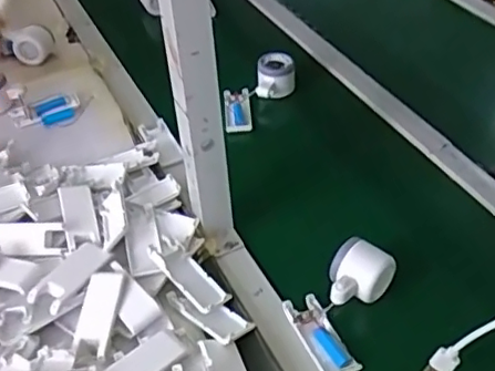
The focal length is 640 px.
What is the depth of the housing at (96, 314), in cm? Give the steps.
Opposite edges: (110, 271), (84, 366)
Physical size ≈ 10.2 cm
Apparent size = √((110 - 84)² + (366 - 271)²) = 98 px
Distance from the camera = focal length × physical size / apparent size = 640 × 10.2 / 98 = 66.6 cm
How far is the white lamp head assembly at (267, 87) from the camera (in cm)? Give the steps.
Opposite edges: (224, 122), (293, 59)
Physical size ≈ 14.9 cm
Apparent size = √((293 - 224)² + (122 - 59)²) = 93 px
Distance from the camera = focal length × physical size / apparent size = 640 × 14.9 / 93 = 102.5 cm
